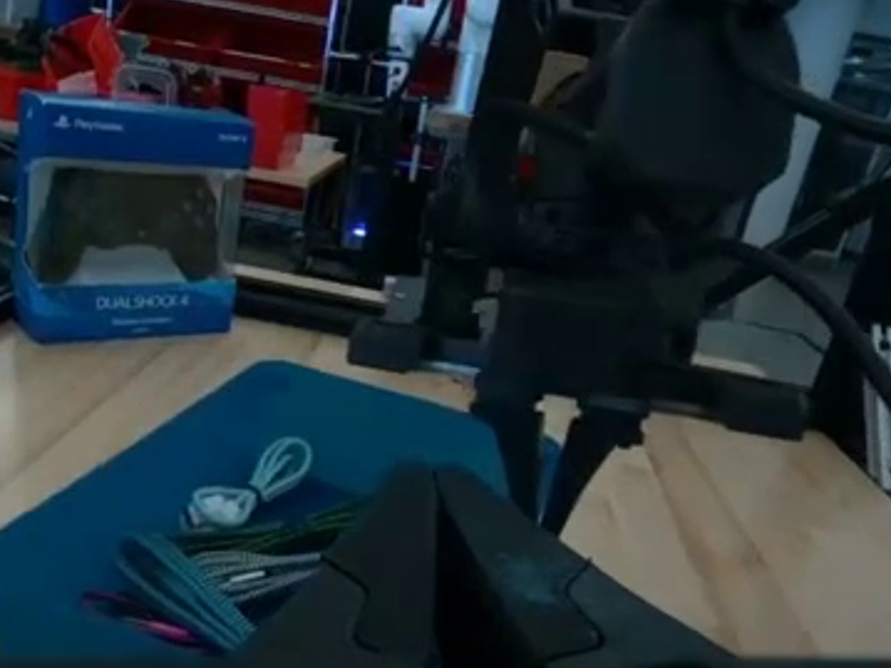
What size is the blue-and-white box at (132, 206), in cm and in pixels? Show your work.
Actual span ≈ 18.3 cm
Edge pixels: (127, 337), (137, 104)
Span in the image = sqrt((137 - 127)^2 + (337 - 104)^2) = 233 px
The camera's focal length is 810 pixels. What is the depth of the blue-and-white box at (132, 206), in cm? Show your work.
Distance = focal length * actual span / span in the image = 810 * 18.3 / 233 = 63.6 cm
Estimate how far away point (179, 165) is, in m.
0.634
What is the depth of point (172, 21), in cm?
427.5
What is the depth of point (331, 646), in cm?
6.0
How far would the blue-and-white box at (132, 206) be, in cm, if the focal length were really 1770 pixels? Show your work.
Distance = focal length * actual span / span in the image = 1770 * 18.3 / 233 = 139.0 cm
